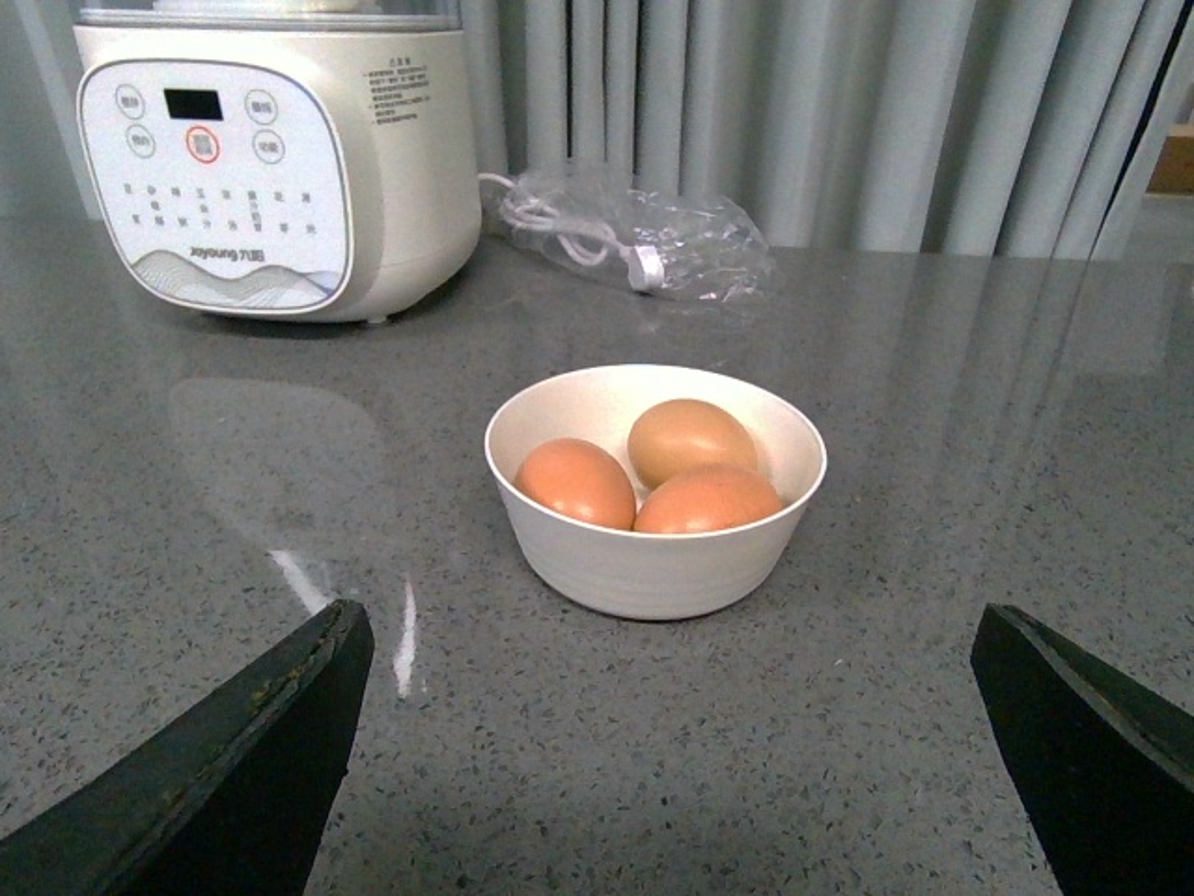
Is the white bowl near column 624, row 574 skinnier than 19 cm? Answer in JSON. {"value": true}
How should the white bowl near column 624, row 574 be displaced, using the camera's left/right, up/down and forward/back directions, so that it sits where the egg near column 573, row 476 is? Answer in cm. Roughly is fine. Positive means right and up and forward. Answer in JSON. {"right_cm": -2, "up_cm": 3, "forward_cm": 2}
